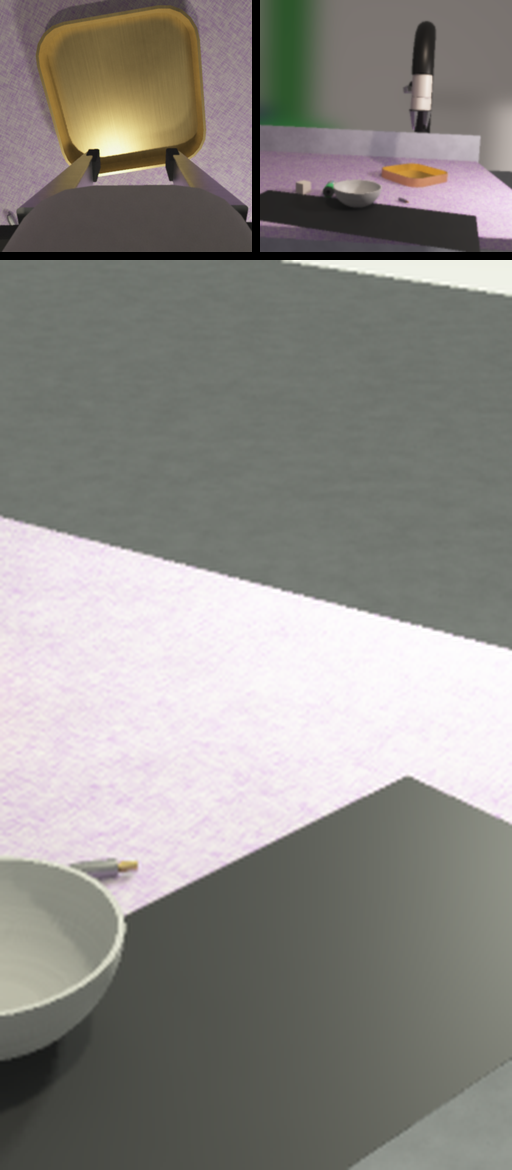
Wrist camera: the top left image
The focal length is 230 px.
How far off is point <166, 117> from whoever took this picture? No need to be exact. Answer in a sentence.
I'd say 32 cm.
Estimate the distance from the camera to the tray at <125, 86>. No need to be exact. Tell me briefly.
Close to 30 cm.
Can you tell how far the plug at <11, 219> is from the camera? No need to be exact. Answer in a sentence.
The depth is 37 cm.
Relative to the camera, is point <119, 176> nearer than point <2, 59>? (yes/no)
no
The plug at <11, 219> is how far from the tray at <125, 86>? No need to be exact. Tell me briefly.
Estimated: 28 cm.
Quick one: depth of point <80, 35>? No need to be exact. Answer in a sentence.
That's 29 cm.
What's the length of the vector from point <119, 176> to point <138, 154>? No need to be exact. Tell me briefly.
About 5 cm, straight-line.
